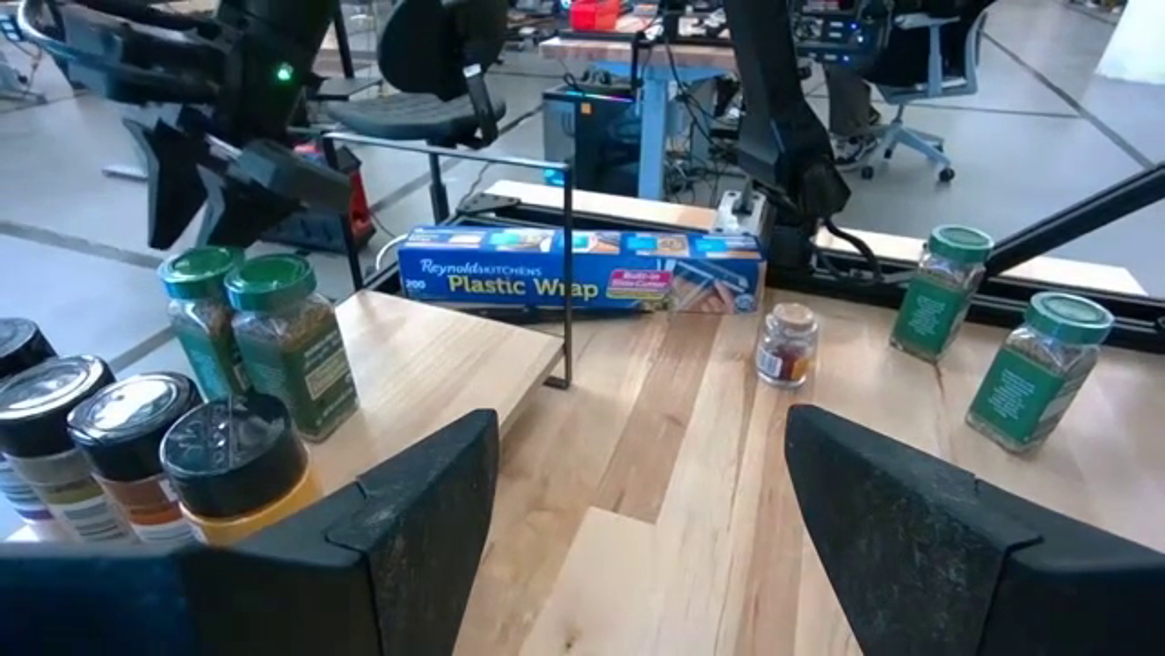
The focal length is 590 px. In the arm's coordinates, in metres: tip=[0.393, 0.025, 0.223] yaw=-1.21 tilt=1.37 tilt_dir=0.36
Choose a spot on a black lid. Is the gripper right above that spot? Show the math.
Black lid: at (122, 420)
Spot straight below the gripper: below the image
Offset right in the image: about -0.191 m
Offset up in the image: about 0.091 m
Image right, in the arm's axes = (cos(yaw), sin(yaw)) = (cos(-1.21), sin(-1.21)) = (0.353, -0.936)
Image up, in the arm's axes = (-sin(yaw), cos(yaw)) = (0.936, 0.353)
Move = offset right * image right + offset up * image up = -0.191 * (0.353, -0.936) + 0.091 * (0.936, 0.353) = (0.018, 0.211) m
Goal = tip + move = (0.393, 0.025) + (0.018, 0.211) = (0.411, 0.236) m
Distance to move = sqrt(0.018^2 + 0.211^2) = 0.212 m
Lined up (within 0.02 m)? 0.212 >= 0.02, so no
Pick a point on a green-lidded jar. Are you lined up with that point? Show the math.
Green-lidded jar: at (1049, 354)
Spot straight below the gripper: below the image
Offset right in the image: about 0.285 m
Offset up in the image: about 0.228 m
Image right, in the arm's axes = (cos(yaw), sin(yaw)) = (cos(-1.21), sin(-1.21)) = (0.353, -0.936)
Image up, in the arm's axes = (-sin(yaw), cos(yaw)) = (0.936, 0.353)
Move = offset right * image right + offset up * image up = 0.285 * (0.353, -0.936) + 0.228 * (0.936, 0.353) = (0.314, -0.186) m
Goal = tip + move = (0.393, 0.025) + (0.314, -0.186) = (0.707, -0.161) m
Distance to move = sqrt(0.314^2 + (-0.186)^2) = 0.365 m
Lined up (within 0.02 m)? 0.365 >= 0.02, so no
